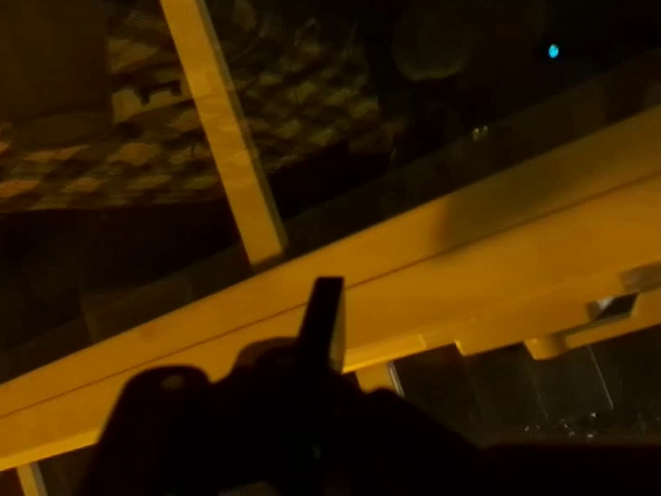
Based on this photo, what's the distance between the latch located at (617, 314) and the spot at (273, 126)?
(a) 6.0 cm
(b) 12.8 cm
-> (b)
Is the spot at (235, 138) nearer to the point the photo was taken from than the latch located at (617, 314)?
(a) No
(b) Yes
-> (a)
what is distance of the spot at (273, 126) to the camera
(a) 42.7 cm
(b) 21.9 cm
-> (b)
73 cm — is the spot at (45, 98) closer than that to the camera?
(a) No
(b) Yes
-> (b)
